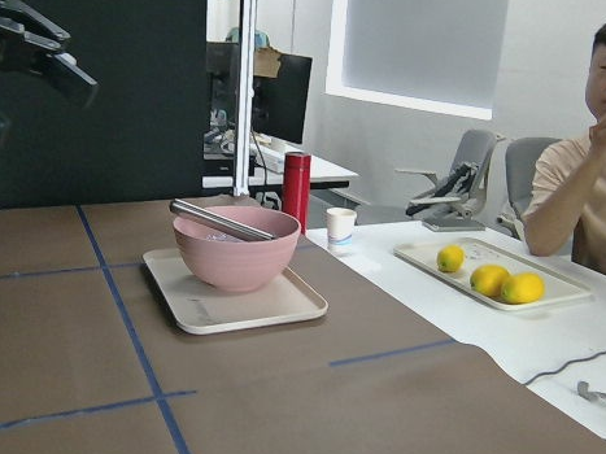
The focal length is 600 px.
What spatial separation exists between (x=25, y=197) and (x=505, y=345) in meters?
1.017

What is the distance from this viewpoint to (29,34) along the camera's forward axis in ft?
1.513

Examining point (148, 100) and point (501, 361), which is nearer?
point (501, 361)

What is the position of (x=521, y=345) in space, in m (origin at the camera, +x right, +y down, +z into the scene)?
(0.368, 0.201, 1.039)

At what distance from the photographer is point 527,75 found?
3.016 m

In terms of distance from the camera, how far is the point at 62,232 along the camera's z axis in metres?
1.132

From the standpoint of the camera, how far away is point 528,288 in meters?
1.168

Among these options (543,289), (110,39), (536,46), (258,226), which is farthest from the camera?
(536,46)

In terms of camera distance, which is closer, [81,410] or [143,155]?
[81,410]

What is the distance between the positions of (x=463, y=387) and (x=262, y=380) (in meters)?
0.231

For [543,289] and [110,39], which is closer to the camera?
[543,289]

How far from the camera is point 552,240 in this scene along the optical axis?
4.826 feet

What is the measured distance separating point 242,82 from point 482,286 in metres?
0.688

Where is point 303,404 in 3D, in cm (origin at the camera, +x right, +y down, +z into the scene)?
(0.0, 19.0, 64.7)

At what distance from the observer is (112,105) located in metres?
1.327

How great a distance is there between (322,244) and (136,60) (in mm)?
605

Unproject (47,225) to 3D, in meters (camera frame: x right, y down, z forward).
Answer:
(-0.509, -0.004, 1.169)

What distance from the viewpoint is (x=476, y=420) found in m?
0.642

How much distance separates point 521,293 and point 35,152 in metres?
1.040

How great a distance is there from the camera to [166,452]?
1.823 feet

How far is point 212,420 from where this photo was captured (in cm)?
60.7

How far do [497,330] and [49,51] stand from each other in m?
0.892

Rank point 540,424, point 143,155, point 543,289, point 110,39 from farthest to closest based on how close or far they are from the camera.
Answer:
point 143,155 > point 110,39 > point 543,289 > point 540,424
